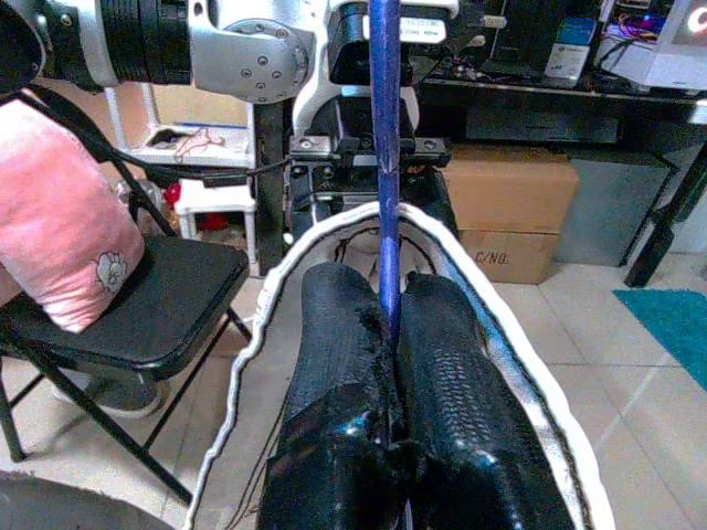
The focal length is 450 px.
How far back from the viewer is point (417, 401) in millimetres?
62

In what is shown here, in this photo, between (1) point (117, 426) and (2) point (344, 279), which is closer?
(2) point (344, 279)

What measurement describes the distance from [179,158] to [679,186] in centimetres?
159.9

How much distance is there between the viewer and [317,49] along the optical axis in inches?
9.32

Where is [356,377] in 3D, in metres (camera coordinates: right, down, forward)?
(0.001, 0.016, 0.061)

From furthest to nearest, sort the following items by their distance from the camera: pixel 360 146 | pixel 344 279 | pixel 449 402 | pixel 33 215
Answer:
pixel 33 215
pixel 360 146
pixel 344 279
pixel 449 402

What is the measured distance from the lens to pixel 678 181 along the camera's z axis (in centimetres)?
141.3

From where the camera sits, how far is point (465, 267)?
102 mm

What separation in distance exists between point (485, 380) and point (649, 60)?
4.693ft

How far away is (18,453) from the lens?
951 mm

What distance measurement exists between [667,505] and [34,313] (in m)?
1.305

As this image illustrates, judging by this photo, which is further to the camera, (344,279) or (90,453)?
(90,453)

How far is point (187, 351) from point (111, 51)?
2.114 feet

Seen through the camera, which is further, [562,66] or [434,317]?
[562,66]

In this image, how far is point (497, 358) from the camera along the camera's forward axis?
9.3cm

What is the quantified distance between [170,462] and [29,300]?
43.4 centimetres

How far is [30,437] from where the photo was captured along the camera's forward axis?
0.991 m

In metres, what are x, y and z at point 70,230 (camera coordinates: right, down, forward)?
(-0.476, -0.049, 0.752)

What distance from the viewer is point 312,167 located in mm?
206

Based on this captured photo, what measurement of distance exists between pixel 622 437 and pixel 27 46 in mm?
1243

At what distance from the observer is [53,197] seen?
0.734m

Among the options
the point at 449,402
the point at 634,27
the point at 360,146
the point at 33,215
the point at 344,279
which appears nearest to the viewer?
the point at 449,402

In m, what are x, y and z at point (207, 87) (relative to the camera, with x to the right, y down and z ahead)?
(-0.086, -0.102, 0.264)
